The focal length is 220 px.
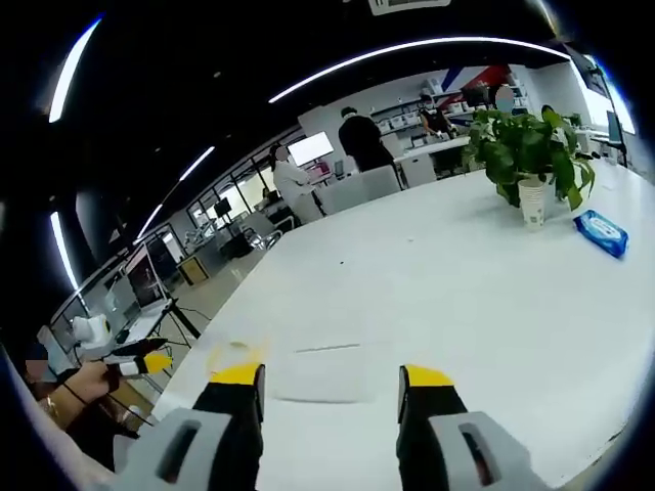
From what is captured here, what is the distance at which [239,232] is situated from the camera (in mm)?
4350

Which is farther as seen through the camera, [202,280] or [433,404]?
[202,280]

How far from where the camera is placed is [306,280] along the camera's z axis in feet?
2.11

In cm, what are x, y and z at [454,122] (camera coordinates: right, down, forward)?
(236.5, -265.8, 292.6)

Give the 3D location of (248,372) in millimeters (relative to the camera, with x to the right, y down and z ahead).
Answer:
(-40, 54, 91)

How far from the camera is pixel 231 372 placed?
0.09 meters

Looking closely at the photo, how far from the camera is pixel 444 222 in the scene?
579 millimetres

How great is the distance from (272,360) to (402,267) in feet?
1.16

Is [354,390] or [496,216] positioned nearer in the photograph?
[354,390]

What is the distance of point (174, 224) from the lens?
15.346 ft

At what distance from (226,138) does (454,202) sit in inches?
167.01

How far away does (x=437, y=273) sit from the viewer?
16.12 inches

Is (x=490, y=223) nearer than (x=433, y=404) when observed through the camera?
No

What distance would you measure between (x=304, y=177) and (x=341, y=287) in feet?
6.06

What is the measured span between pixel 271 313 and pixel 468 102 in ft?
15.29

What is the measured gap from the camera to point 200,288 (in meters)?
3.77

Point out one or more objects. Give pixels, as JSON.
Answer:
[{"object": "plant", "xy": [527, 153]}, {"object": "packet", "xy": [602, 233]}]

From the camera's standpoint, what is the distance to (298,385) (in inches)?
12.61
